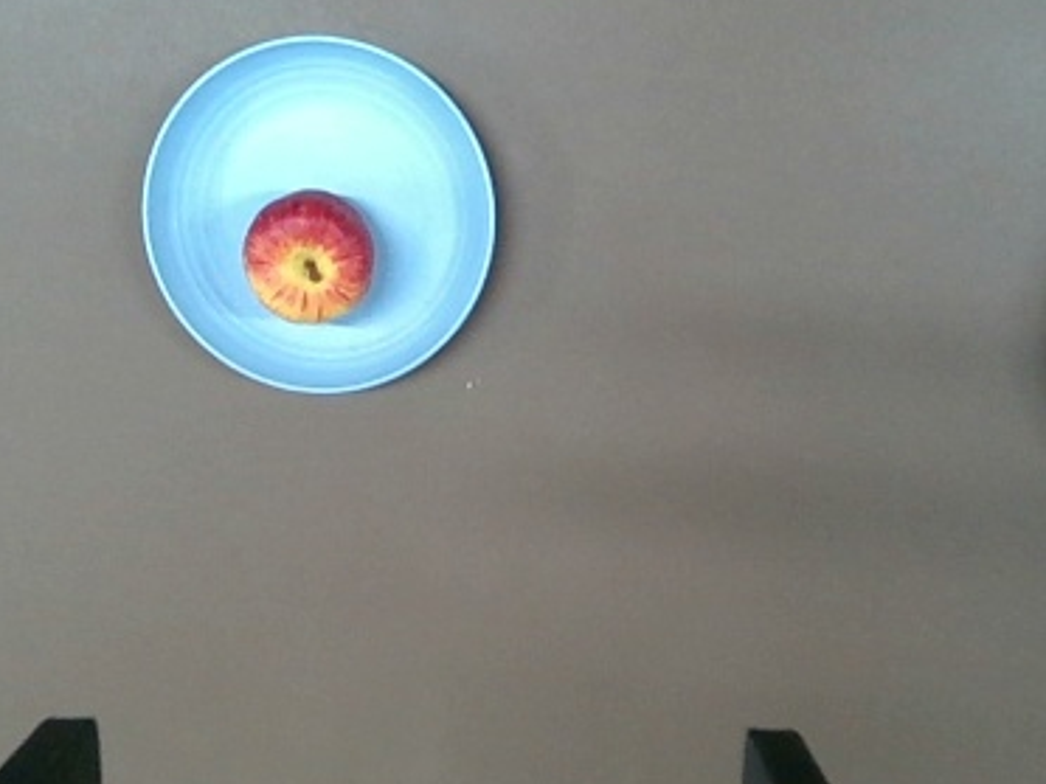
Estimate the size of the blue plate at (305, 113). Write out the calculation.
True size ≈ 19.9 cm
Edges: (319, 37), (319, 392)
Apparent size = 392 − 37 = 355 px
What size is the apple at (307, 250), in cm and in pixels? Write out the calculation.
True size ≈ 7.0 cm
Edges: (307, 189), (307, 321)
Apparent size = 321 − 189 = 132 px
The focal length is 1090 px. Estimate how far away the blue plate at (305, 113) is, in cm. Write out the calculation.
Distance = focal length × true size ÷ apparent size = 1090 × 19.9 ÷ 355 = 61.1 cm
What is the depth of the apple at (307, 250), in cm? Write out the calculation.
Distance = focal length × true size ÷ apparent size = 1090 × 7.0 ÷ 132 = 57.8 cm
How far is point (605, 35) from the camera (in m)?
0.61
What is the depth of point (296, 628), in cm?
69.0
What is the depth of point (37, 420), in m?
0.67
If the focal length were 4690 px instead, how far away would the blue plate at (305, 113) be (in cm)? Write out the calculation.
Distance = focal length × true size ÷ apparent size = 4690 × 19.9 ÷ 355 = 262.9 cm
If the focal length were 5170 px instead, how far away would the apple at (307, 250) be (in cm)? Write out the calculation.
Distance = focal length × true size ÷ apparent size = 5170 × 7.0 ÷ 132 = 274.2 cm
